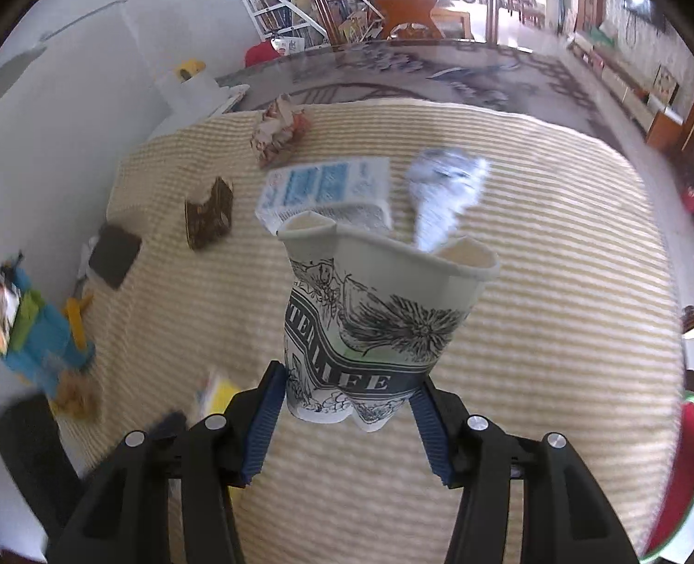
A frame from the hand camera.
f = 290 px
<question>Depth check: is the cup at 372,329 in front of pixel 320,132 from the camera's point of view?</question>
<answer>Yep</answer>
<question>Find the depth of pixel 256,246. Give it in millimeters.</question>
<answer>261 mm</answer>
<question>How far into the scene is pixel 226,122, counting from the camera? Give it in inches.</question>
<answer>14.3 in</answer>
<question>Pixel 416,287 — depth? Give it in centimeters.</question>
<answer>7.0 cm</answer>
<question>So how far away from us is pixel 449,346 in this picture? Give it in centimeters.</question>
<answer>18.3 cm</answer>
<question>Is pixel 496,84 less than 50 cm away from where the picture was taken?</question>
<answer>Yep</answer>
